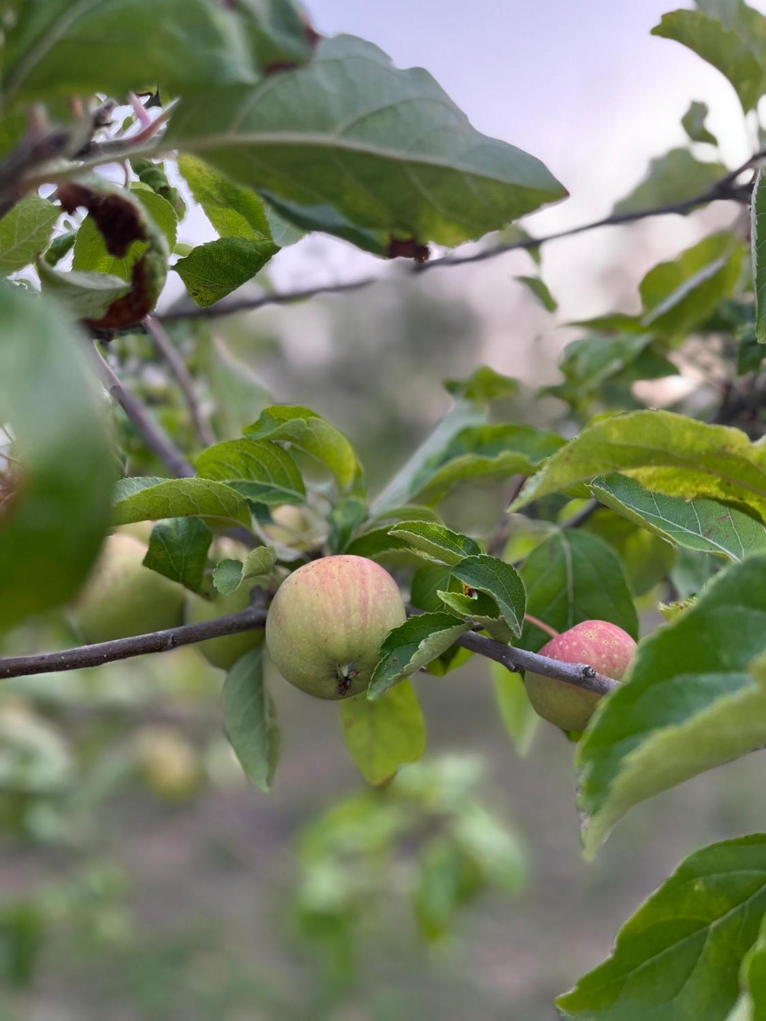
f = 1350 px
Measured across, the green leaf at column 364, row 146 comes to 0.04 m.
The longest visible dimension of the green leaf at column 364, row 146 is 0.10 m.
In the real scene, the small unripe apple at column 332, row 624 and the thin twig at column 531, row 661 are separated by 0.06 m, point to point.
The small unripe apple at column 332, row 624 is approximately 0.05 m in width.
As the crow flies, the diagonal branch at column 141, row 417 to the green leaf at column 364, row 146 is 0.27 m.
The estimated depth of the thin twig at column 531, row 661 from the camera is 0.39 m.
